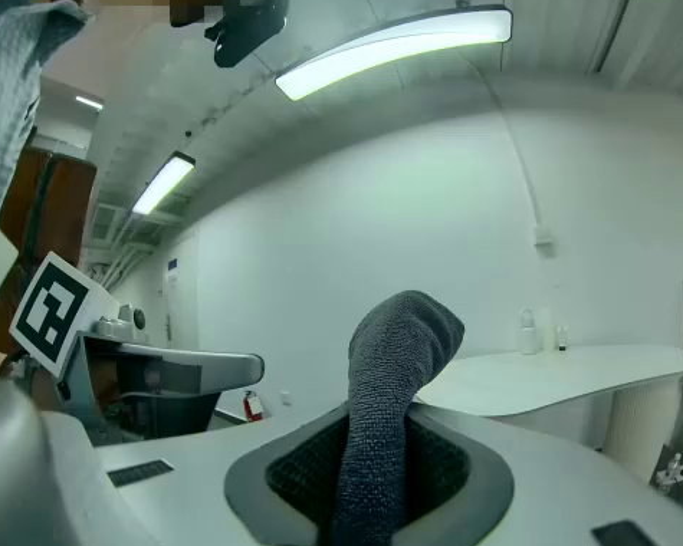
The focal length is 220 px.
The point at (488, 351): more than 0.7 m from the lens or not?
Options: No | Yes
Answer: Yes
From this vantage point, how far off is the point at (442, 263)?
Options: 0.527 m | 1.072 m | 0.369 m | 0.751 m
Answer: 1.072 m
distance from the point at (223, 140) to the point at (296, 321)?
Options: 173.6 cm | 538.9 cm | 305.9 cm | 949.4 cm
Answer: 173.6 cm
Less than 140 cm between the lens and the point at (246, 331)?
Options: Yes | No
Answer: No
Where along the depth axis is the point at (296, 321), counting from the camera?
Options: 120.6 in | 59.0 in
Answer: 59.0 in
